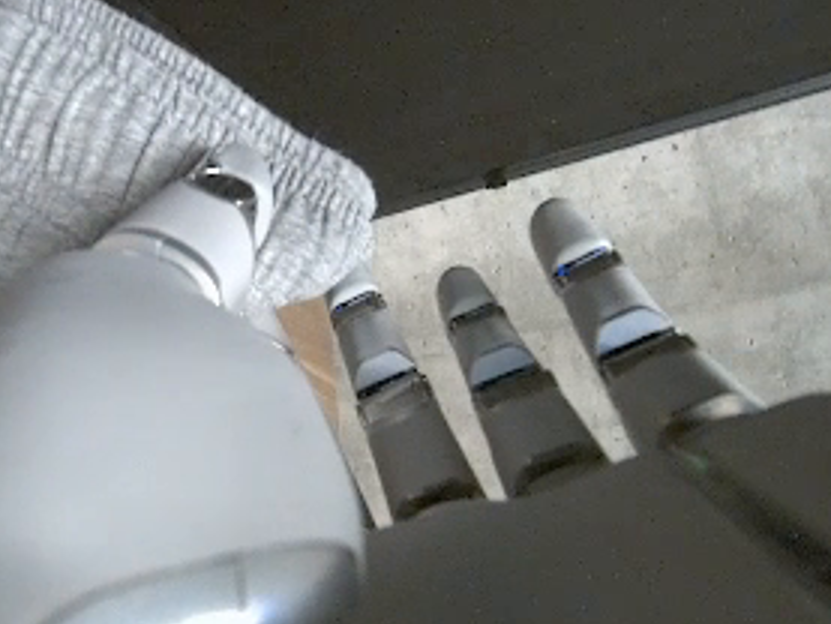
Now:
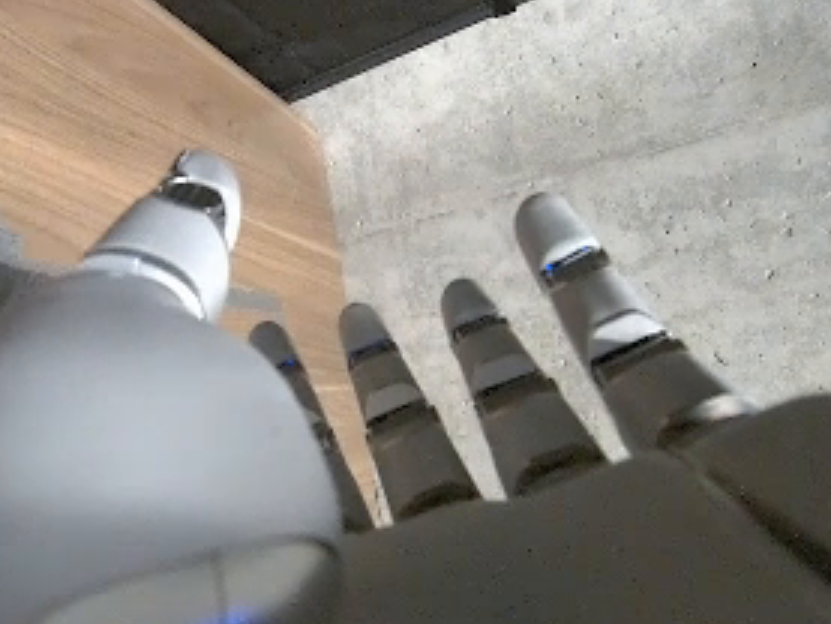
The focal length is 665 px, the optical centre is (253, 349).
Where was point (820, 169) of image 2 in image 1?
[770, 351]
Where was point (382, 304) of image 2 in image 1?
hidden
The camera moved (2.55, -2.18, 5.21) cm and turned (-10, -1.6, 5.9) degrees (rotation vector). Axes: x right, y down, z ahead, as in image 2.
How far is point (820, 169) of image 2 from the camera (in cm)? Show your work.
In image 1: (770, 351)
Lens distortion: small, but non-square pixels can throw off triangulation
Depth ≈ 70.3 cm
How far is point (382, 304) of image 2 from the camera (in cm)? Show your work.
In image 1: hidden, so can't triangulate
Depth ≈ 89.0 cm
